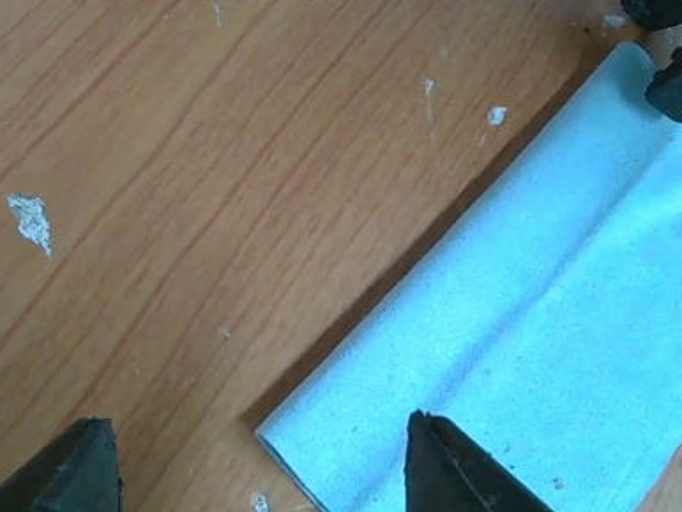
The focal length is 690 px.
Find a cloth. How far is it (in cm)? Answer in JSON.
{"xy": [573, 322], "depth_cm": 15.4}
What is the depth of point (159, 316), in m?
0.14
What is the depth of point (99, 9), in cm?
15.0
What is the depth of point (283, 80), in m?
0.16
